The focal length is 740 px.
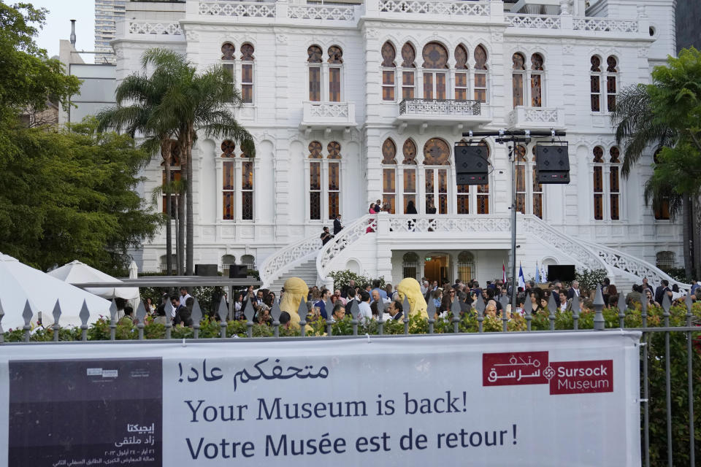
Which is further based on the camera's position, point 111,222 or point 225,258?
point 225,258

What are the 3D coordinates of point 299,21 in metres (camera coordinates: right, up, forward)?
(-2.27, 9.47, 32.97)

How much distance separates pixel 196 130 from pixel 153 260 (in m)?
5.98

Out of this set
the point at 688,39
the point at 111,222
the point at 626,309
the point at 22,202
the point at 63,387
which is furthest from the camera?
the point at 688,39

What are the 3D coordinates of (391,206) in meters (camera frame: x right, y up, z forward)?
(1.83, 1.20, 33.34)

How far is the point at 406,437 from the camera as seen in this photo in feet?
17.8

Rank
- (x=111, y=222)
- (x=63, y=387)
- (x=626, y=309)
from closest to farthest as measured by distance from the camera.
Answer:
1. (x=63, y=387)
2. (x=626, y=309)
3. (x=111, y=222)

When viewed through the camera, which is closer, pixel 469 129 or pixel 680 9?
pixel 469 129

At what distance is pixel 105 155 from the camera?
90.5 feet

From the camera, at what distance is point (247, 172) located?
33125 mm

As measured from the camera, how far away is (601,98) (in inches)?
1383

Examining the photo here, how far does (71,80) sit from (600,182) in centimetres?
2596

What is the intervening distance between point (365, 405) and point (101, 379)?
1867mm

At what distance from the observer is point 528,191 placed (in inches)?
1342

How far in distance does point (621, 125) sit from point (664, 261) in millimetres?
7324

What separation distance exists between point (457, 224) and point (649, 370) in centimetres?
2308

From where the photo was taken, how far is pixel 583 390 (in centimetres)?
561

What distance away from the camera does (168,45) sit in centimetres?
3372

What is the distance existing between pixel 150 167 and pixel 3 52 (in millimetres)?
17621

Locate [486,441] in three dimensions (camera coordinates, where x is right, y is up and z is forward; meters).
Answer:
(1.02, -1.55, 5.52)

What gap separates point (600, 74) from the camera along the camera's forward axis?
35.2 meters

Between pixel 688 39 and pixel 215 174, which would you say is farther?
pixel 688 39

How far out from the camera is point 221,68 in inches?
1139
